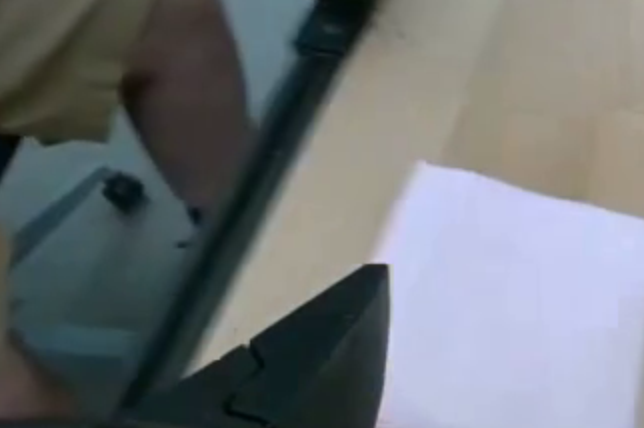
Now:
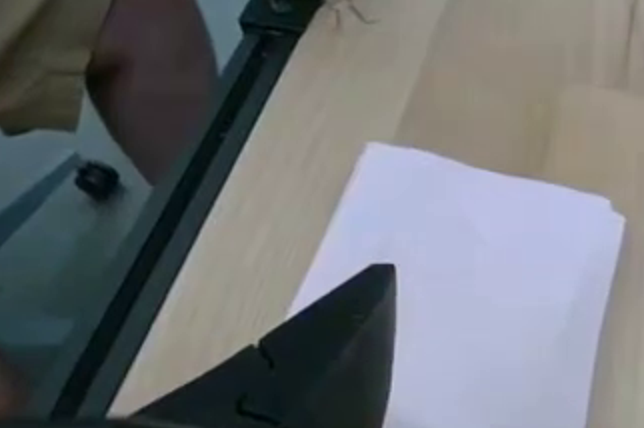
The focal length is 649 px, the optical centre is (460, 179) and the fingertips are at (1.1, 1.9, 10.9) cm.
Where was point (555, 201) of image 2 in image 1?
[595, 222]
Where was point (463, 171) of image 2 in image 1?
[507, 192]
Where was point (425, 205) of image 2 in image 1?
[471, 224]
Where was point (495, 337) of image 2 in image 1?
[537, 353]
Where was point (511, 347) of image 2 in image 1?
[553, 363]
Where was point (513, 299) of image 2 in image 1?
[555, 317]
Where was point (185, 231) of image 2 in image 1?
[238, 244]
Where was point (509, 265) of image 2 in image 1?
[552, 284]
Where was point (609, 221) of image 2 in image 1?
out of view
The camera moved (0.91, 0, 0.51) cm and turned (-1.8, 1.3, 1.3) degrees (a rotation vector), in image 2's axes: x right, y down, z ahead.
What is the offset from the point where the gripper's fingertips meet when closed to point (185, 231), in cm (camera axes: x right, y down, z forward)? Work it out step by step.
Match in image 1: (238, 244)
Lens distortion: small
Corrected for the turn = (238, 244) rotated by (1.8, -1.3, -1.3) degrees = (223, 229)
Parallax in x = 223 - 185 = 38 px
Pixels from centre = 223 - 460 = -237 px
Depth = (focal length * move right - pixels from centre * move ahead) / parallax = (649 * 0.91 - (-237) * 0.51) / 38 = (590.59 - (-120.87)) / 38 = 711.46 / 38 = 18.7 cm
Right of the camera = (x - centre x) * depth / focal length = (185 - 460) * 18.7 / 649 = -7.9 cm
Down from the camera = (y - centre y) * depth / focal length = (231 - 179) * 18.7 / 649 = 1.5 cm
From the fingertips = (right, down, depth) - fingertips = (-7.9, 1.5, 18.7) - (1.1, 1.9, 10.9) = (-9.0, -0.4, 7.8) cm
Between the fingers? no
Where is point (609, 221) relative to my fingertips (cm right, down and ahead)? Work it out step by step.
Match in image 1: out of view, so can't triangulate
Depth: about 17.9 cm
Right of the camera = (x - centre x) * depth / focal length = (609 - 460) * 17.9 / 649 = 4.1 cm
Down from the camera = (y - centre y) * depth / focal length = (221 - 179) * 17.9 / 649 = 1.2 cm
From the fingertips = (right, down, depth) - fingertips = (4.1, 1.2, 17.9) - (1.1, 1.9, 10.9) = (3.0, -0.7, 7.0) cm
Between the fingers? no
